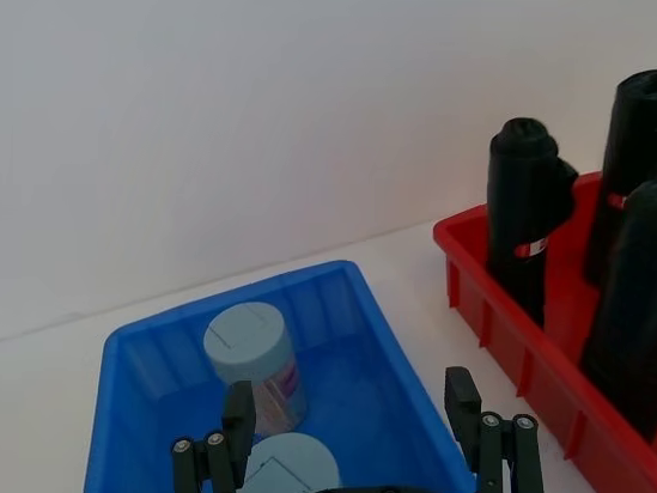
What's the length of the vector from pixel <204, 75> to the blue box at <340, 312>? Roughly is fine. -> About 20 cm.
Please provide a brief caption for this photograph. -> A gripper is positioned over a blue bin holding lidded containers, beside a red bin holding black wrapped objects.
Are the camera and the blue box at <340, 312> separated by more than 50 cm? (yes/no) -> No.
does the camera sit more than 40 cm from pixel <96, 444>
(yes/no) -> No.
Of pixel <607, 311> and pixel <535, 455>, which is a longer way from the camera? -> Pixel <607, 311>.
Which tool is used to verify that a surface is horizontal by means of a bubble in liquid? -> A spirit level
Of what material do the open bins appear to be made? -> Plastic
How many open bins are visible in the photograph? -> Two
